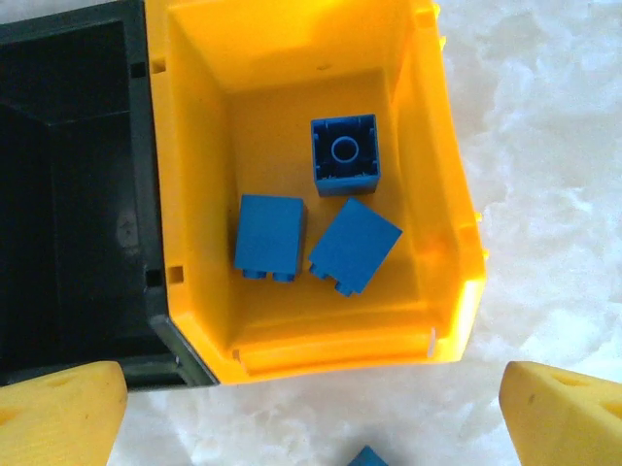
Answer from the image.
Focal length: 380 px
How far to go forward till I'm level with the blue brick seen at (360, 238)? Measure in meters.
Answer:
Around 0.102 m.
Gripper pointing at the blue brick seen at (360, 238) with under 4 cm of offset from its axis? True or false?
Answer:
True.
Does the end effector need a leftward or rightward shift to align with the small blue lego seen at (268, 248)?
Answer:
Left.
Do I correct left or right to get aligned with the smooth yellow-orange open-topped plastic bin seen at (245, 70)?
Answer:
Left.
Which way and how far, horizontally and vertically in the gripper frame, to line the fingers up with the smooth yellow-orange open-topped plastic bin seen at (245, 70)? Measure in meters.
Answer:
0.037 m left, then 0.064 m up.
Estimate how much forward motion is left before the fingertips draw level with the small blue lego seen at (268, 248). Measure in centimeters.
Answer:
Around 10.2 cm.
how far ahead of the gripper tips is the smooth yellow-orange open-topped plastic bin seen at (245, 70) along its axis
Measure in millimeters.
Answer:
Around 163 mm.
